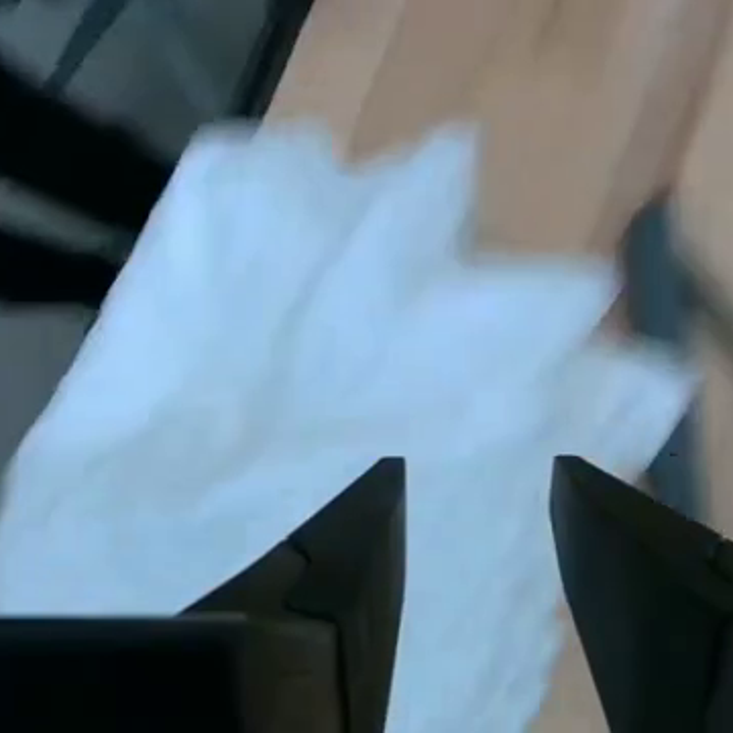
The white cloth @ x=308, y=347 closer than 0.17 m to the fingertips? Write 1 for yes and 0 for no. 1
